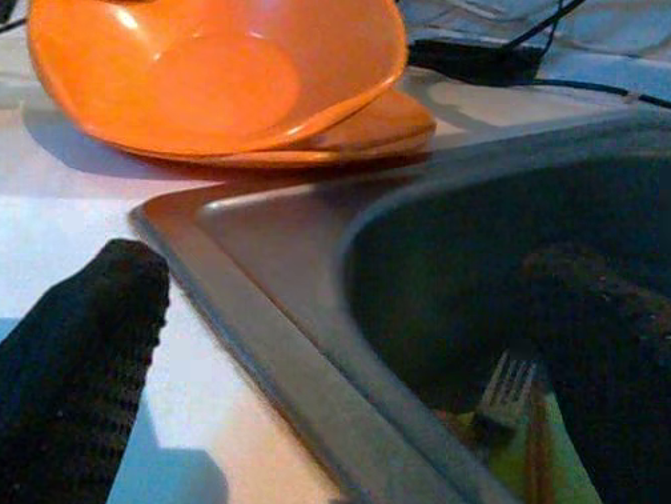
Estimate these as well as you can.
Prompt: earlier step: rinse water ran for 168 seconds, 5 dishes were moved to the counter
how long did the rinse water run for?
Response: 168 seconds

Prompt: Please tell me whether point (64, 255) or point (237, 323) is farther from the camera. Format: JSON
Response: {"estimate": "point (64, 255)"}

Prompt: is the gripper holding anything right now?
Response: no, there's nothing between its fingers.

Prompt: Could you estimate how much farther the fork at (502, 402) is from the camera than point (479, 195) in mm? Format: JSON
Response: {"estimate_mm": 71}

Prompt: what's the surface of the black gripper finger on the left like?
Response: bumpy, with small ridges

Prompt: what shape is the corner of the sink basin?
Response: rounded

Prompt: what is distance of point (232, 251) to the camera
[mm] Format: JSON
Response: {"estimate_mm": 189}

Prompt: Estimate the camera's range to point (292, 415). [mm] Format: JSON
Response: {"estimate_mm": 124}

